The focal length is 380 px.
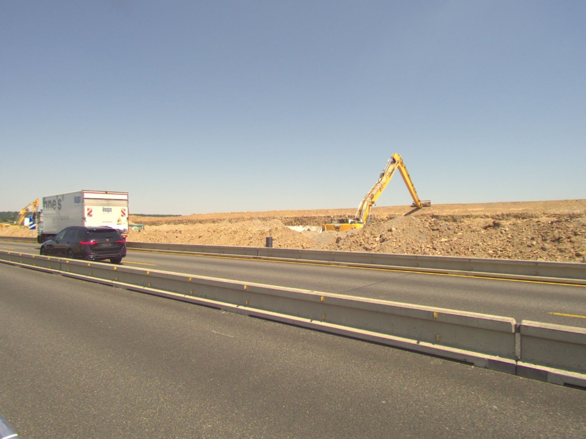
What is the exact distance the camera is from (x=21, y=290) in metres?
8.34

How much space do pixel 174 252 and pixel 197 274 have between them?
891 cm

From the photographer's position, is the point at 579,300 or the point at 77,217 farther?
the point at 77,217

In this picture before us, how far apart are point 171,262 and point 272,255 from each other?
13.9 ft

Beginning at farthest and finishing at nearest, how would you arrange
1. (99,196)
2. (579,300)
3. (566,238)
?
1. (99,196)
2. (566,238)
3. (579,300)

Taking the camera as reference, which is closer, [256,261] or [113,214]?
[256,261]

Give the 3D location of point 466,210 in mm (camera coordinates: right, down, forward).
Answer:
(17264, -903, 38287)

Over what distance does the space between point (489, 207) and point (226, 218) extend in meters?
38.2

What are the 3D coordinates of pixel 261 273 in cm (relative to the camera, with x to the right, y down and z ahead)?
(-98, 161, 1140)

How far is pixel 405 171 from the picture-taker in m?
38.1

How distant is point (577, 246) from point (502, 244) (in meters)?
2.45

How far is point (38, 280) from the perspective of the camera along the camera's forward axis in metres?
10.2

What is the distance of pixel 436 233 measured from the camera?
17222mm

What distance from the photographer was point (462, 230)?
668 inches

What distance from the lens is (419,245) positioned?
16813 millimetres

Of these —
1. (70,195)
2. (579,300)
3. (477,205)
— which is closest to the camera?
(579,300)

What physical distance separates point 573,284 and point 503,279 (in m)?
1.39

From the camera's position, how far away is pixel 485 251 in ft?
50.3

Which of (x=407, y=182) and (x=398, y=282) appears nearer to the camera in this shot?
(x=398, y=282)

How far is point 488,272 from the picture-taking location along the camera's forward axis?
10.3 metres

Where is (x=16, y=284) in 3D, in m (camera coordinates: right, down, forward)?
(-7.22, 1.65, 9.49)

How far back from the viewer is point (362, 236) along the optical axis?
19618mm

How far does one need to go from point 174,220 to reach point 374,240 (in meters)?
58.6
